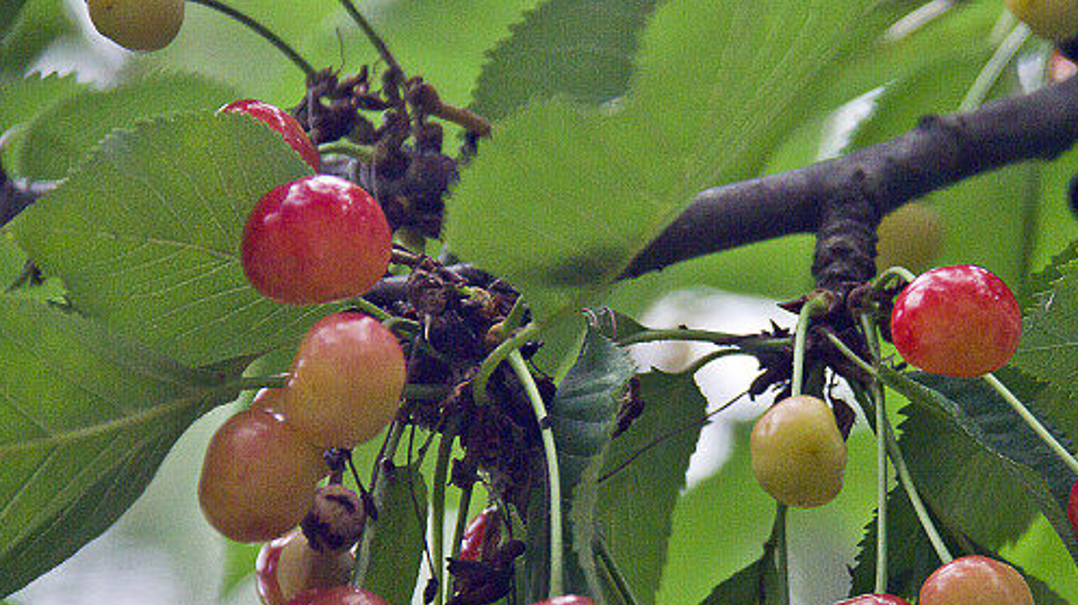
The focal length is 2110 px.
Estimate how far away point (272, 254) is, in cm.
26.1
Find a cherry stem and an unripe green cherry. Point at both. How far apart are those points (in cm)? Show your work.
Cherry stem: at (441, 582), depth ≈ 28.6 cm
Unripe green cherry: at (259, 478), depth ≈ 26.4 cm
Offset in the image plane ≈ 2.4 cm
Depth offset = 28.6 − 26.4 = 2.2 cm
Straight-line distance = √(offset in the image plane² + depth offset²) = √(2.4² + 2.2²) = 3.3 cm
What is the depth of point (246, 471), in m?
0.264
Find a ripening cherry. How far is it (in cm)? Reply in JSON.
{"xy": [315, 241], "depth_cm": 26.1}
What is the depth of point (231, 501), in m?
0.264
